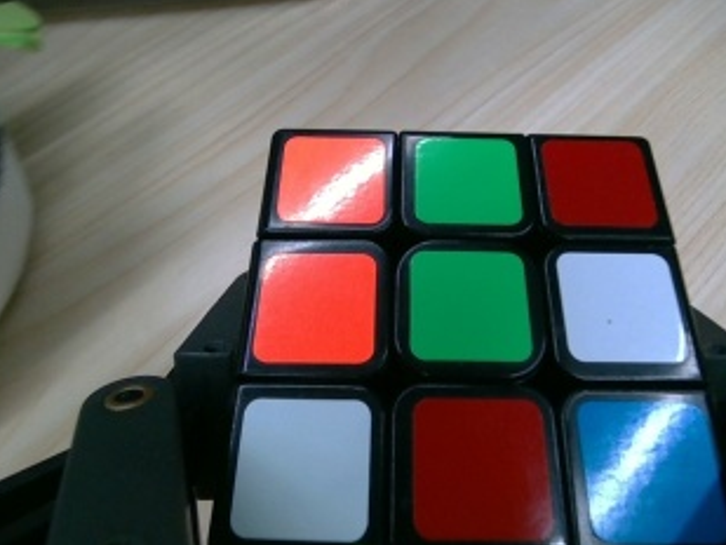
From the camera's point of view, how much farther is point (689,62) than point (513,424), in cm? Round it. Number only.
11
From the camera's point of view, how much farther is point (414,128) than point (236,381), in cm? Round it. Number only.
9
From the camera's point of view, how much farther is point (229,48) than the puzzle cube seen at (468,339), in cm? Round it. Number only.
12
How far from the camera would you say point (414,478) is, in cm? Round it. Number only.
6
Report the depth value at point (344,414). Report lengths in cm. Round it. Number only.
6
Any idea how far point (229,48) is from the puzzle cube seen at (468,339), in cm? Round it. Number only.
16
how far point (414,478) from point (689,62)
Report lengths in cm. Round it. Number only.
18
